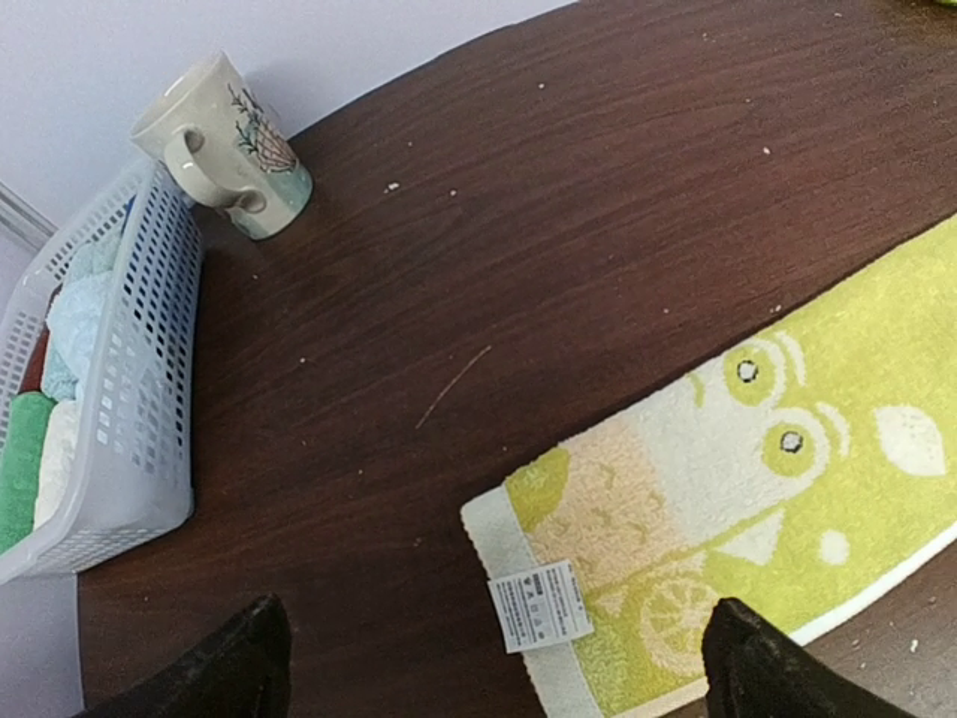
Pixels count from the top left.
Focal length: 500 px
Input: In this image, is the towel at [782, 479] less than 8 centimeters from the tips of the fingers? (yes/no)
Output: No
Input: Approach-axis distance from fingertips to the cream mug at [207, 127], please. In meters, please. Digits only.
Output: 0.251
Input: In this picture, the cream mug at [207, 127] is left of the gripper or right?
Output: left
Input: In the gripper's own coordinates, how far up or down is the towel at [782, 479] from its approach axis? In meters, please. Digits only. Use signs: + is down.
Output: 0.023
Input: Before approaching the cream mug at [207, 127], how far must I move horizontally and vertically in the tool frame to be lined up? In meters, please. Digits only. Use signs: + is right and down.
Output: [-0.194, -0.124]
